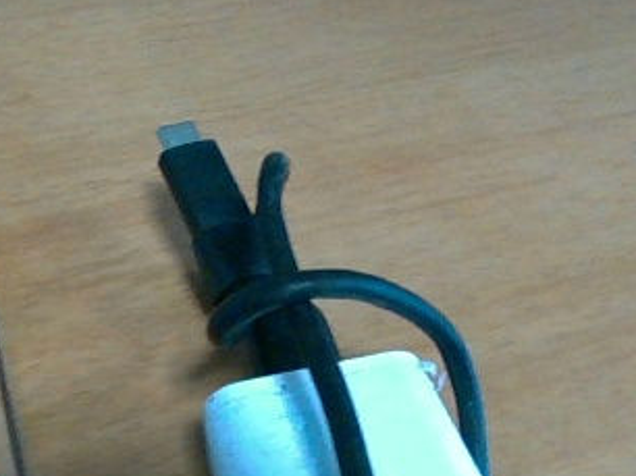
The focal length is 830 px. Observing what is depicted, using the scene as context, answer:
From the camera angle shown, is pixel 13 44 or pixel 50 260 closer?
pixel 50 260

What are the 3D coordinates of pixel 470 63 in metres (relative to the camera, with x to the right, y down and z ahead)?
(0.044, -0.051, 0.253)

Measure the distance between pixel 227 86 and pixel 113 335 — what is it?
93 millimetres

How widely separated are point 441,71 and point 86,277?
0.411 ft

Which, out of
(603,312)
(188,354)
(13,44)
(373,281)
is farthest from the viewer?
(13,44)

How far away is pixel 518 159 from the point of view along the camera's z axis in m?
0.220

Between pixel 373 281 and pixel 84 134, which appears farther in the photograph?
pixel 84 134

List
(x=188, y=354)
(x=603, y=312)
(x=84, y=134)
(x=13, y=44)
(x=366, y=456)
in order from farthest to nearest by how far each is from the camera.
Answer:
(x=13, y=44) > (x=84, y=134) > (x=603, y=312) > (x=188, y=354) > (x=366, y=456)

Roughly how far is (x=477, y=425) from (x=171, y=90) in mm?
128

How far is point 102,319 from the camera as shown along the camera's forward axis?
0.166 metres

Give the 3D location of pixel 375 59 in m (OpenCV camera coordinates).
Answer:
(0.016, -0.052, 0.250)

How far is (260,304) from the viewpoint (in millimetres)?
136

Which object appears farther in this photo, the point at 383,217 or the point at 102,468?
the point at 383,217

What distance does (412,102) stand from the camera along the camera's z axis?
9.21 inches

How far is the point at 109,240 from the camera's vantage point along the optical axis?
0.599ft

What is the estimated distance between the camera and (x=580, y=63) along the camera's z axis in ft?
0.850

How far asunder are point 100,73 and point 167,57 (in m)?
0.020

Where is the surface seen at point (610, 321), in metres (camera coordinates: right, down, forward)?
(0.061, 0.018, 0.180)

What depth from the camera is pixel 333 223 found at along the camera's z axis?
0.194 metres

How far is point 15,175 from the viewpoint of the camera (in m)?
0.195

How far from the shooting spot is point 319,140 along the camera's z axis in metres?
0.217

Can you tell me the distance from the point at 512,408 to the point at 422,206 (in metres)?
0.059

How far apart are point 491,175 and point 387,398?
100 millimetres
